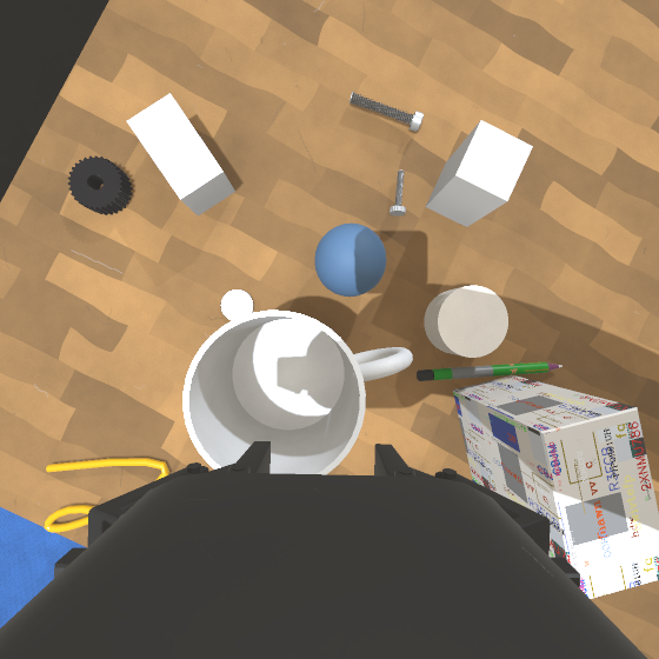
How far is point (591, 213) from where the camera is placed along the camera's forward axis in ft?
0.832

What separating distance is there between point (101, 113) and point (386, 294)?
25.1 centimetres

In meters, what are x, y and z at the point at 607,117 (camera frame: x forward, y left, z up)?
(0.253, -0.222, 0.169)

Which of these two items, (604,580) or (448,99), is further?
(448,99)

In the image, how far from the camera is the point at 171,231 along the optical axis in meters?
0.238

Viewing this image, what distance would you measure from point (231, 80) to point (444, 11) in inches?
6.81

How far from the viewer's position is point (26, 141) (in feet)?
1.519

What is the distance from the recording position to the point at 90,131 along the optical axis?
0.234 meters

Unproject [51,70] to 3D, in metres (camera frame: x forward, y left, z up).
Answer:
(0.448, 0.393, 0.366)

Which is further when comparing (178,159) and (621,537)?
(178,159)

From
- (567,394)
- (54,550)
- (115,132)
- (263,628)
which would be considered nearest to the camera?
(263,628)

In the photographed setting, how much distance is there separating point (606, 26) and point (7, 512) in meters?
1.773

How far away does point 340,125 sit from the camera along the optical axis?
0.797ft

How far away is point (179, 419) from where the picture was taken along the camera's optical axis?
24.1cm

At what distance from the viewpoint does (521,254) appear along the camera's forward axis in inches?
9.90

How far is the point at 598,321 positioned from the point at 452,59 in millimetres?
237

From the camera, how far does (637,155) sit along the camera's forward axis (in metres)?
0.254
